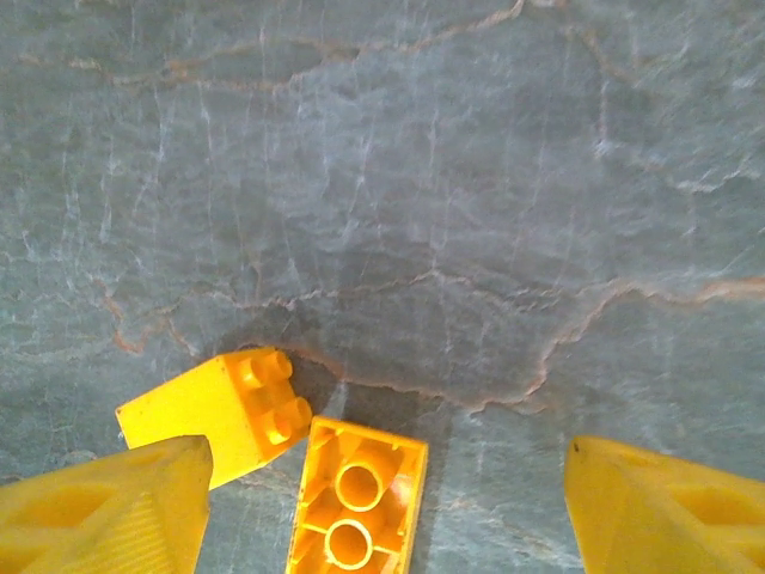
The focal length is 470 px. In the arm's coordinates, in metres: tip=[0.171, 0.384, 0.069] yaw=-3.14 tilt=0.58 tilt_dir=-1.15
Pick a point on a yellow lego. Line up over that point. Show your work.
Yellow lego: at (362, 481)
Where the gripper would land: (432, 409)
Error right in the image ≈ -0.017 m
Error up in the image ≈ -0.018 m
Image right, in the arm's axes = (cos(yaw), sin(yaw)) = (cos(-3.14), sin(-3.14)) = (-1.000, -0.002)
Image up, in the arm's axes = (-sin(yaw), cos(yaw)) = (0.002, -1.000)
Move = error right × image right + error up × image up = -0.017 × (-1.000, -0.002) + (-0.018) × (0.002, -1.000) = (0.017, 0.018) m
Target = tip + move = (0.171, 0.384) + (0.017, 0.018) = (0.188, 0.402) m
Distance to move = √(0.017² + 0.018²) = 0.025 m
Lined up before moving (within 0.02 m)? 0.025 ≥ 0.02, so no
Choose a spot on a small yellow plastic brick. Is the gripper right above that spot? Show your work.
Small yellow plastic brick: at (237, 400)
Where the gripper would land: (432, 409)
Error right in the image ≈ -0.047 m
Error up in the image ≈ 0.006 m
Image right, in the arm's axes = (cos(yaw), sin(yaw)) = (cos(-3.14), sin(-3.14)) = (-1.000, -0.002)
Image up, in the arm's axes = (-sin(yaw), cos(yaw)) = (0.002, -1.000)
Move = error right × image right + error up × image up = -0.047 × (-1.000, -0.002) + 0.006 × (0.002, -1.000) = (0.047, -0.006) m
Target = tip + move = (0.171, 0.384) + (0.047, -0.006) = (0.218, 0.378) m
Distance to move = √(0.047² + (-0.006)²) = 0.047 m
Lined up (within 0.02 m)? 0.047 ≥ 0.02, so no
